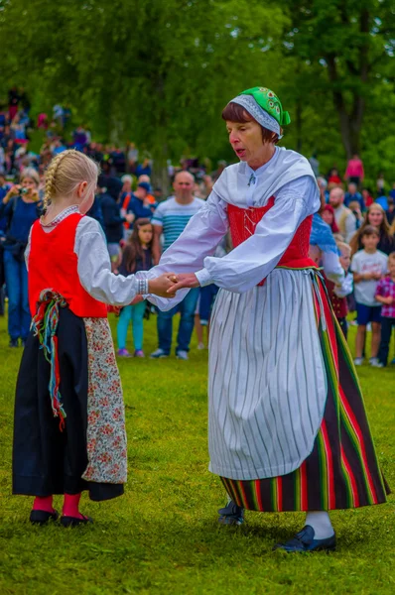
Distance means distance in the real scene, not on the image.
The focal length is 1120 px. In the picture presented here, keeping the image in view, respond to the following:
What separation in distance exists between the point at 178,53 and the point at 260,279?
25314 mm

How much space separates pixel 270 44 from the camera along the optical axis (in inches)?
1379

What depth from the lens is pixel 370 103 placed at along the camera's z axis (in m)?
39.4

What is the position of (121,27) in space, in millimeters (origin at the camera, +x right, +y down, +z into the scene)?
(-1992, -7096, 29422)

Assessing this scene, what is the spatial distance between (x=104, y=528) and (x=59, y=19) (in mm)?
27723

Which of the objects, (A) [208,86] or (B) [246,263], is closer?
(B) [246,263]

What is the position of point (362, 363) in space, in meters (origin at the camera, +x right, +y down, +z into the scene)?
(2.00, 0.80, 13.57)

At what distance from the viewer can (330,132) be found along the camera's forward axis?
1928 inches

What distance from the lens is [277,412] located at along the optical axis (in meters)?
5.24

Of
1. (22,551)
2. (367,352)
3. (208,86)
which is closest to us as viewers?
(22,551)

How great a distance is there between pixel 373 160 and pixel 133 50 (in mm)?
20904

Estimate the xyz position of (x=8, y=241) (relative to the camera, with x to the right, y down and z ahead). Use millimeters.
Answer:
(-2126, -631, 12609)

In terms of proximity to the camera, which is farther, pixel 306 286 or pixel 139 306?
pixel 139 306

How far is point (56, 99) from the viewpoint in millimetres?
32844

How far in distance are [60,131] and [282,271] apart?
32527 millimetres

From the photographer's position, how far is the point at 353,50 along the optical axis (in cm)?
3734

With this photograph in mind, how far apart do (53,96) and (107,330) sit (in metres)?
28.1

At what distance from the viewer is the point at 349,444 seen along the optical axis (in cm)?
535

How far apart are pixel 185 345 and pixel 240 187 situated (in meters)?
7.48

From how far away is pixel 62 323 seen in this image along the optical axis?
5.46 metres

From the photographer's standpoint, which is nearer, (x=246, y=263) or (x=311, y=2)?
(x=246, y=263)

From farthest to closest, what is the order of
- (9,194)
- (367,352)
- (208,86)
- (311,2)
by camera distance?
(311,2) → (208,86) → (367,352) → (9,194)

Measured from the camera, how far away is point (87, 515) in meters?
5.91
